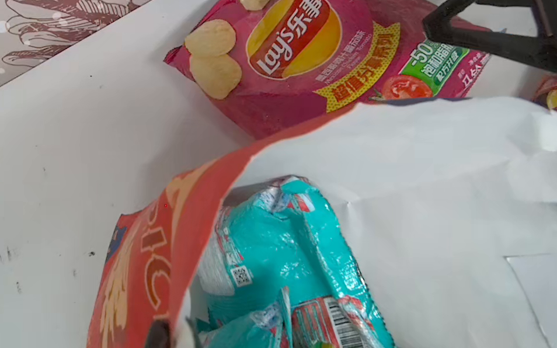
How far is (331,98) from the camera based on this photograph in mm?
352

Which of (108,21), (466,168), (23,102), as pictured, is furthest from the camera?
(108,21)

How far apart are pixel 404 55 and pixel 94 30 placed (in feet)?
1.250

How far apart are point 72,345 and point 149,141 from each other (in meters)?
0.199

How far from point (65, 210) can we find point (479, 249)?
0.360 metres

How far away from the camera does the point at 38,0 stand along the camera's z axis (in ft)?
1.326

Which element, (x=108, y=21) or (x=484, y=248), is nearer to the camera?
(x=484, y=248)

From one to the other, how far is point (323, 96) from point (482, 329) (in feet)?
0.609

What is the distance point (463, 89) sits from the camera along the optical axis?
376mm

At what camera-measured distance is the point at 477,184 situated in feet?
0.669

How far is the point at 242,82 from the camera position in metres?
0.371

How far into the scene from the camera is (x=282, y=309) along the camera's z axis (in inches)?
8.02

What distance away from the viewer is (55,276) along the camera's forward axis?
1.220 feet

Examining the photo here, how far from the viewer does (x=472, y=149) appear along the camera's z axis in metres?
0.192

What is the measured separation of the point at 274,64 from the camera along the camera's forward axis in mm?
384

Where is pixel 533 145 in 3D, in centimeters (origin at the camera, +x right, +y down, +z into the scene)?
(9.5, -1.3, 18.6)

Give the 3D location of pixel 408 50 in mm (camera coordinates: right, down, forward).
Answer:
(103, -98, 359)

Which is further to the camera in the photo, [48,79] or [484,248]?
[48,79]

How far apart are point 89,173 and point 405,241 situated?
322 millimetres

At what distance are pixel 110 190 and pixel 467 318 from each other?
1.033 feet

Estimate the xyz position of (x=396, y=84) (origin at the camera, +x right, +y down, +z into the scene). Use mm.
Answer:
(91, -71, 352)

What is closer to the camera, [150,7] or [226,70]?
[226,70]

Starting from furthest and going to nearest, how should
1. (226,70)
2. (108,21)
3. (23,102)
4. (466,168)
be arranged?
1. (108,21)
2. (23,102)
3. (226,70)
4. (466,168)
